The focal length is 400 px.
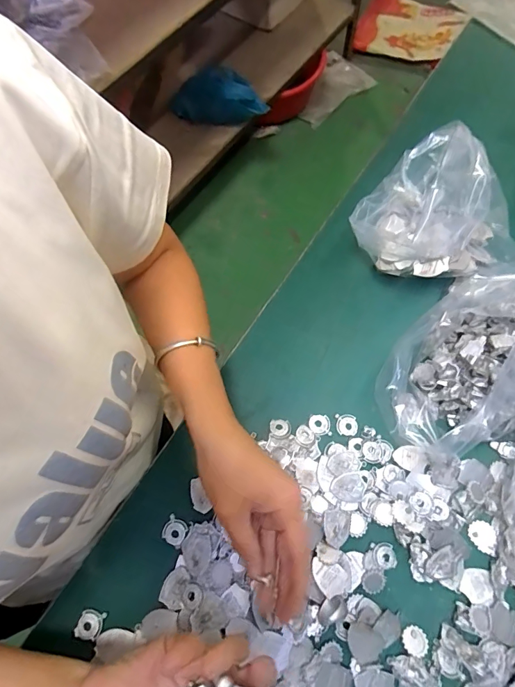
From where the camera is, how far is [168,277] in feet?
1.21

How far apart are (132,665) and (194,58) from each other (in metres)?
1.64

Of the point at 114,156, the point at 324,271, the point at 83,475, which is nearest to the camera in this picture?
the point at 83,475

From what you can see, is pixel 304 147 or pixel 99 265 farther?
pixel 304 147

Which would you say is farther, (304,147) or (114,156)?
(304,147)

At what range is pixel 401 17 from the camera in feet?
5.51

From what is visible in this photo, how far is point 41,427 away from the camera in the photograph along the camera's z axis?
0.701ft

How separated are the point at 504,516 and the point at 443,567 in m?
0.07

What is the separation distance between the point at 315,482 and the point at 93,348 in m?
0.24

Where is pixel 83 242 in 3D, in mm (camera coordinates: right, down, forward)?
(-100, -58, 229)

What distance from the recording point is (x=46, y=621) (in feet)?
1.13

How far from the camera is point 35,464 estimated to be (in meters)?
0.22

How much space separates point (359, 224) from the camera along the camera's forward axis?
1.403ft

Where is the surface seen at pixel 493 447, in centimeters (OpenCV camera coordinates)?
(23.4, 10.2, 40.1)

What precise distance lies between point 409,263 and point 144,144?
0.30 meters

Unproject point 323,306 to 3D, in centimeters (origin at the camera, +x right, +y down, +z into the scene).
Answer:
(7.5, -4.2, 45.9)

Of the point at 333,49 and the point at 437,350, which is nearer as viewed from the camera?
the point at 437,350

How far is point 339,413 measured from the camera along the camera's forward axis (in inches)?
16.23

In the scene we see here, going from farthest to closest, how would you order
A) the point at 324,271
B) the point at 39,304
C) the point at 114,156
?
the point at 324,271, the point at 114,156, the point at 39,304

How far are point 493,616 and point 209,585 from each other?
24.1cm

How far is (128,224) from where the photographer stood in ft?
0.93

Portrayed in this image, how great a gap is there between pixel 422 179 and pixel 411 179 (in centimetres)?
1.1

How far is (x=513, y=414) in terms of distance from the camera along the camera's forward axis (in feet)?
1.27
